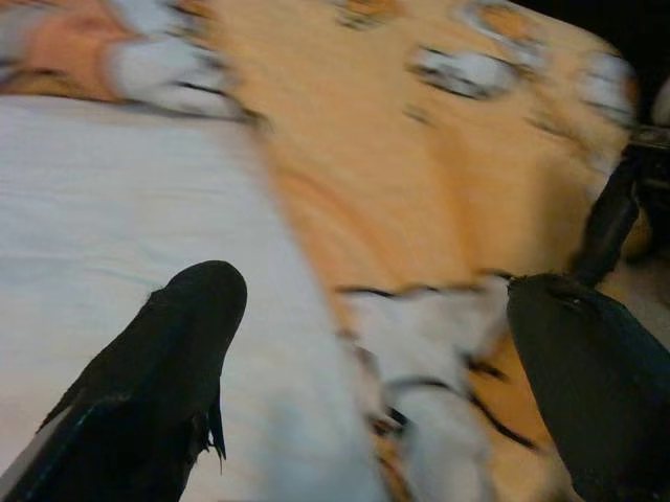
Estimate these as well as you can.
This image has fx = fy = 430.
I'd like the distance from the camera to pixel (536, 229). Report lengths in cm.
34.7 cm.
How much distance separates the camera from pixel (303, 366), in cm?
29.0 cm.
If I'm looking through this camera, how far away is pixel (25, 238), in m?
0.316 m.
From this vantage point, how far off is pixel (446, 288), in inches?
13.6 in.
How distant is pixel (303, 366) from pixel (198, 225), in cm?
14.5 cm.
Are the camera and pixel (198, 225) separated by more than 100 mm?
Yes.
